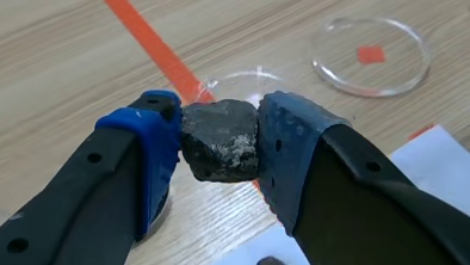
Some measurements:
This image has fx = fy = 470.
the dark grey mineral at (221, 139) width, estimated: 2.2cm
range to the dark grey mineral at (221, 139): 13.8cm
